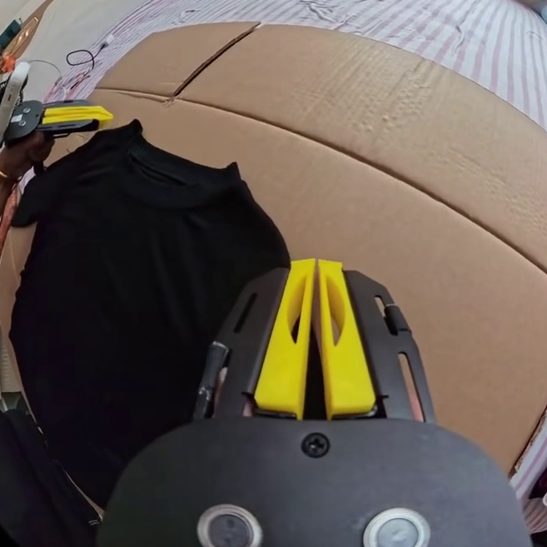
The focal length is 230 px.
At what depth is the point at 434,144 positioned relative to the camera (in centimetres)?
25.4

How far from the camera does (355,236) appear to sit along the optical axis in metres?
0.27

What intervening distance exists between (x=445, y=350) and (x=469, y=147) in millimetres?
303

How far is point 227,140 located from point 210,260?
0.652 feet

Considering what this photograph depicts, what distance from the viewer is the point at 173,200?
12.94 inches

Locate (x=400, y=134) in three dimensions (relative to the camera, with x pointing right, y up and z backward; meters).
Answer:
(0.178, 0.205, -0.269)

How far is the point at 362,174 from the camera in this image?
0.902 feet

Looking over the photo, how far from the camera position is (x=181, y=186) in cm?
33.0

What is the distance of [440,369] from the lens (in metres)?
0.21

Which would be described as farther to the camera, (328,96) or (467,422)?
(328,96)

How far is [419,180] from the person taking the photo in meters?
0.25

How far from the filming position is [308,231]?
0.28 metres

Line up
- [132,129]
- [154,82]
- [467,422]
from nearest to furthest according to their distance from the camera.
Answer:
[467,422] < [132,129] < [154,82]

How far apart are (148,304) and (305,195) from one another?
26.3 centimetres

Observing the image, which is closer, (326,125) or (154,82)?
(326,125)

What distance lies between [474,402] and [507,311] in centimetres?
12.5

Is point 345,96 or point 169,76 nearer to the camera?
point 345,96

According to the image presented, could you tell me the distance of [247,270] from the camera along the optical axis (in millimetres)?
281

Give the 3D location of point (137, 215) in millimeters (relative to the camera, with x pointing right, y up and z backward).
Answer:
(-223, 90, -343)

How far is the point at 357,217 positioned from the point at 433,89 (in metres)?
0.30

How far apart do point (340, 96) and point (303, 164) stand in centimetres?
15.3

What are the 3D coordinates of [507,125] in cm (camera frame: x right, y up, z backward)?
(40.4, 26.7, -21.9)

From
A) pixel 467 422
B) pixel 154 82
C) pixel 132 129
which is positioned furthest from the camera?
pixel 154 82
